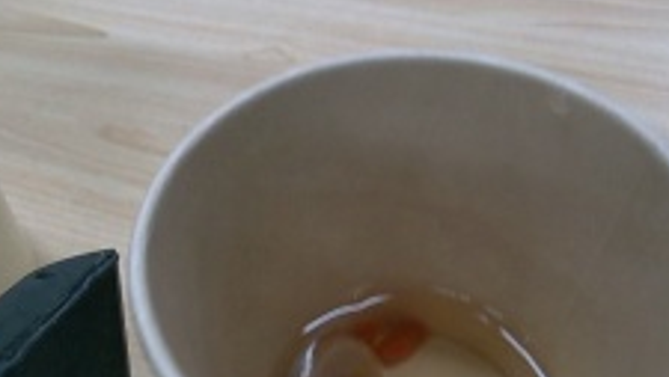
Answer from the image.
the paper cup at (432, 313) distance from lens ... 145 mm
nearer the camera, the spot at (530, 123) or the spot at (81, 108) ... The spot at (530, 123)
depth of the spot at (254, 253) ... 111 mm
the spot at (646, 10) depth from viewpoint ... 260 mm
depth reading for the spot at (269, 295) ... 120 mm
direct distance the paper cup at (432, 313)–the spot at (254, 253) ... 52 mm
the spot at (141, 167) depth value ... 215 mm
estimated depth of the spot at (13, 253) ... 164 mm
